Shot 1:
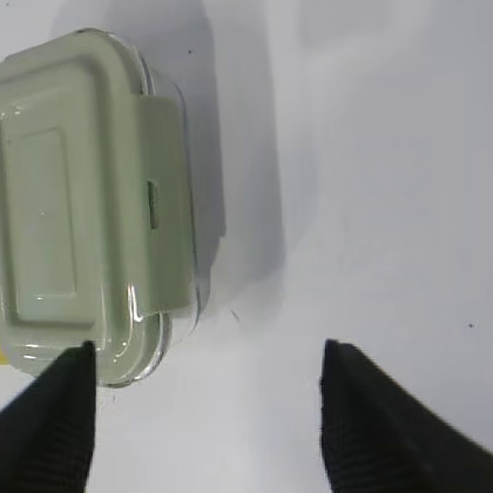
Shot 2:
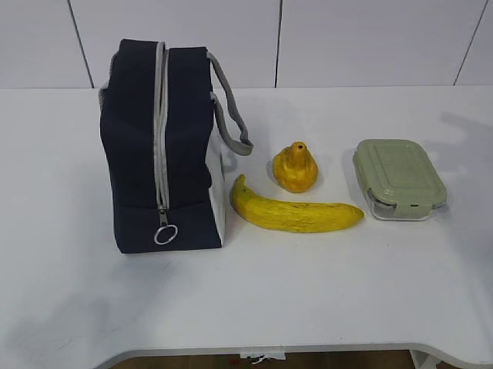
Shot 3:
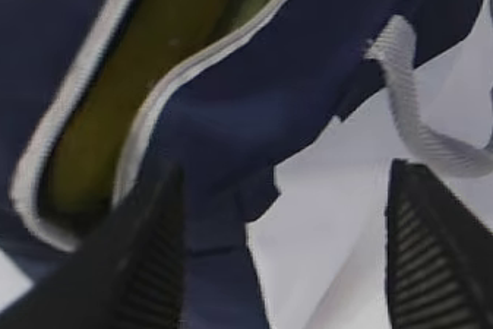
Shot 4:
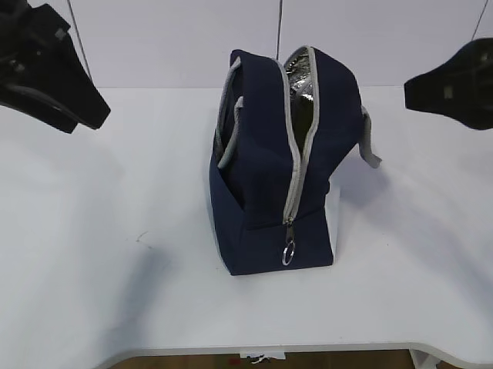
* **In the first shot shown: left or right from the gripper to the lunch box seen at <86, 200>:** left
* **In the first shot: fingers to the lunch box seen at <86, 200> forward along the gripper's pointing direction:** 4.7 inches
